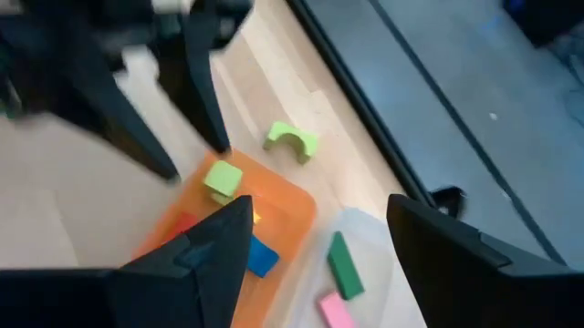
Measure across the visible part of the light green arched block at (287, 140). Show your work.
Real span ≈ 6.3 cm
Edge pixels: (267, 132), (314, 152)
Span in pixels = √((314 − 267)² + (152 − 132)²) = 51 px
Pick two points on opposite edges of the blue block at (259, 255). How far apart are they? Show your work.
Real span ≈ 3.1 cm
Edge pixels: (249, 269), (267, 246)
Span in pixels = √((267 − 249)² + (269 − 246)²) = 29 px
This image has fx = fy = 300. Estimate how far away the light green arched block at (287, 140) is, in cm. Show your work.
Distance from the camera = focal length × real span ÷ span in pixels = 300 × 6.3 ÷ 51 = 37.1 cm
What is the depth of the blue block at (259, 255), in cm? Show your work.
Distance from the camera = focal length × real span ÷ span in pixels = 300 × 3.1 ÷ 29 = 32.1 cm
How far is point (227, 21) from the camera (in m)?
0.210
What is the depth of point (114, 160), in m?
0.331
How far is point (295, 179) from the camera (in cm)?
38.5
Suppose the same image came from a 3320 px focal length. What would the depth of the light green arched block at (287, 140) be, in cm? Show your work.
Distance from the camera = focal length × real span ÷ span in pixels = 3320 × 6.3 ÷ 51 = 410.1 cm
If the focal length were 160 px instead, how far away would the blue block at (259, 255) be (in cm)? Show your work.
Distance from the camera = focal length × real span ÷ span in pixels = 160 × 3.1 ÷ 29 = 17.1 cm
